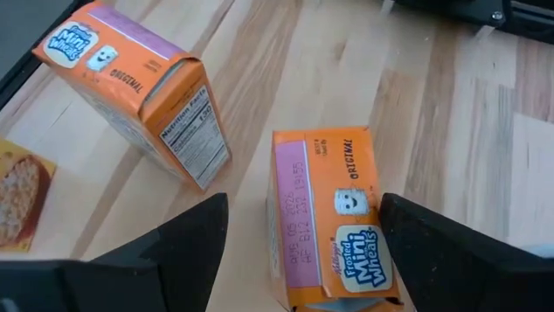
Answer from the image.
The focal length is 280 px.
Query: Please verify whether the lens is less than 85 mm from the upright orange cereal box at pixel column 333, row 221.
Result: No
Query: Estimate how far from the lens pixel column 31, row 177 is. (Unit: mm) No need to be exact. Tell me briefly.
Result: Roughly 212 mm from the viewpoint.
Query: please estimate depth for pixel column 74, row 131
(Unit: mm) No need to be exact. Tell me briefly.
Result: The camera is 251 mm from pixel column 74, row 131.
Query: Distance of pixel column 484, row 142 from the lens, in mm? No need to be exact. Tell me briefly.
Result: Its depth is about 261 mm.
